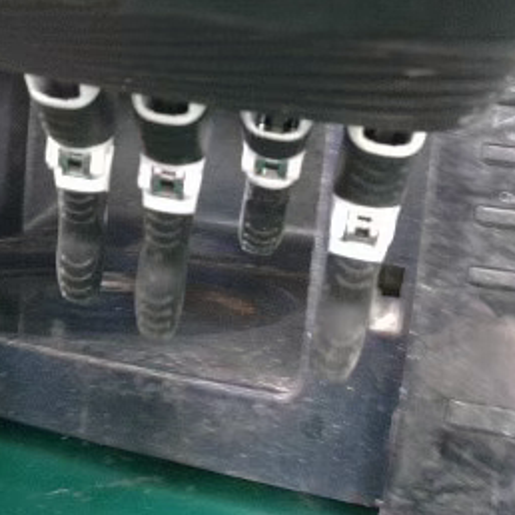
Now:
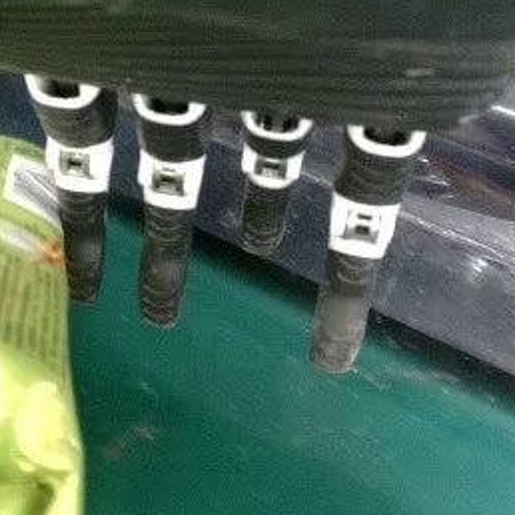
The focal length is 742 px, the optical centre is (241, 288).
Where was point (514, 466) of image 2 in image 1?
out of view
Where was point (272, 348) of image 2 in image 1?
out of view
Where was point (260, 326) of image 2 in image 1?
out of view
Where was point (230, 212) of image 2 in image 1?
out of view
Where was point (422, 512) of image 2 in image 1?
out of view
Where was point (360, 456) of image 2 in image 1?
out of view
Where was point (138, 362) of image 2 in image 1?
out of view
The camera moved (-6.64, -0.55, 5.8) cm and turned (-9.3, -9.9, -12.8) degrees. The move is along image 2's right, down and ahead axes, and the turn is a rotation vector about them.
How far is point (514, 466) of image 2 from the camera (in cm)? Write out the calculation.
Match in image 1: out of view, so can't triangulate
Depth: about 20.2 cm
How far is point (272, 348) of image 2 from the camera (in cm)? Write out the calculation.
Match in image 1: out of view, so can't triangulate
Depth: about 23.3 cm
